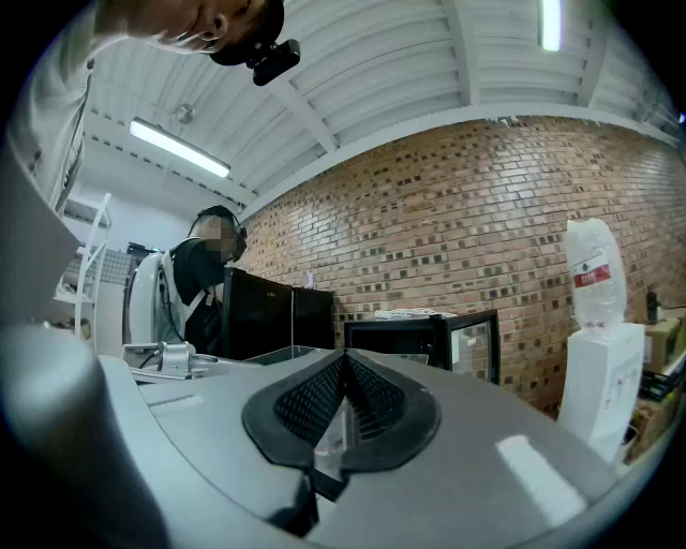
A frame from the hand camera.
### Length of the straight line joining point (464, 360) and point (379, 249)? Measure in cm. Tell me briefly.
Measured point to point, point (464, 360) and point (379, 249) are 78cm apart.

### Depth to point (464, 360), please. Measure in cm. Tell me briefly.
The z-distance from the camera to point (464, 360) is 47cm.

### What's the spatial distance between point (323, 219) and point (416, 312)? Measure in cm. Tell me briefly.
Measured point to point, point (323, 219) and point (416, 312) are 107cm apart.

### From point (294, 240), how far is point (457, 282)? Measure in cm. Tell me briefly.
Going straight from point (294, 240) to point (457, 282) covers 138cm.

